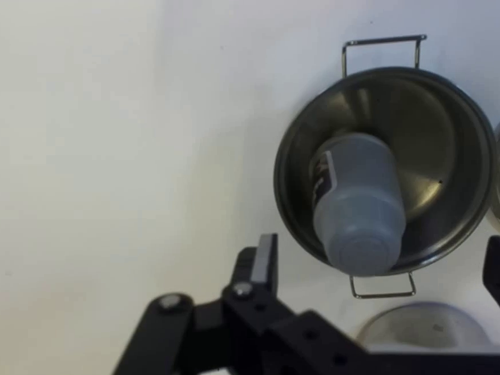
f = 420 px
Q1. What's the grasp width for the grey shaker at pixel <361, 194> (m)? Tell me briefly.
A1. The grey shaker at pixel <361, 194> measures 0.039 meters across.

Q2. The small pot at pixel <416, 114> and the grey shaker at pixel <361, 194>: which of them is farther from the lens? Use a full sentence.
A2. Of the small pot at pixel <416, 114> and the grey shaker at pixel <361, 194>, the camera is farther from the small pot.

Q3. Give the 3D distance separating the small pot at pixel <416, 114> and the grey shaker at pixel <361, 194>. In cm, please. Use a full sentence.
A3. The segment joining the small pot at pixel <416, 114> and the grey shaker at pixel <361, 194> has a length of 5.6 centimeters.

